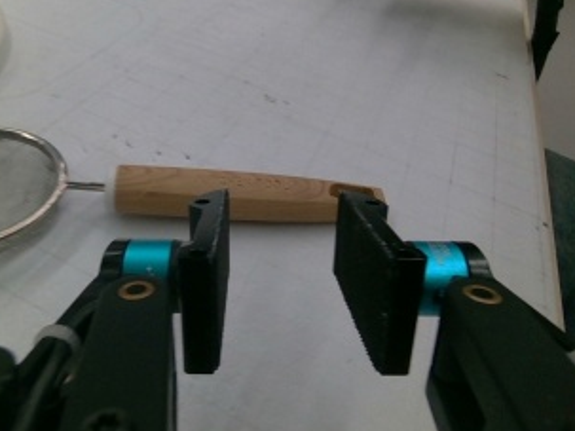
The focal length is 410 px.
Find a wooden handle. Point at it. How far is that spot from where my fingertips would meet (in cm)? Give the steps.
Where the fingertips would meet: pixel (280, 234), depth ≈ 11.4 cm
Wooden handle: pixel (156, 190), depth ≈ 16.3 cm
Forward = object depth - fingertip depth = 16.3 - 11.4 = 4.9 cm
Right of the fingertips ≈ -4.5 cm
Down from the fingertips ≈ -1.4 cm
Total distance = √(forward² + right² + down²) = √(4.9² + (-4.5)² + (-1.4)²) = 6.8 cm
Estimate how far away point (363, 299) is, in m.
0.090
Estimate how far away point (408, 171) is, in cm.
22.4
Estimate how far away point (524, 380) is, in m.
0.052
